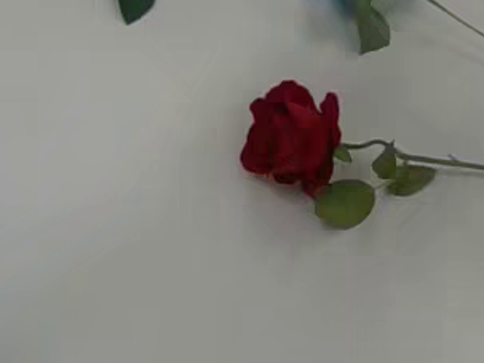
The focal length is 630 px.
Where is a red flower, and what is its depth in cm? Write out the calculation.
Location: (286, 135)
Edge pixels: (281, 182), (303, 88)
Apparent span = √((303 − 281)² + (182 − 88)²) = 97 px
True span ≈ 7.9 cm
Distance = focal length × true span / apparent span = 630 × 7.9 / 97 = 51.3 cm
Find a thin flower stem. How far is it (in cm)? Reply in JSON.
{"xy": [430, 0], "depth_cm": 76.8}
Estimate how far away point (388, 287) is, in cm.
51.2
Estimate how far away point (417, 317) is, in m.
0.503
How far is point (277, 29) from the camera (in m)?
0.657
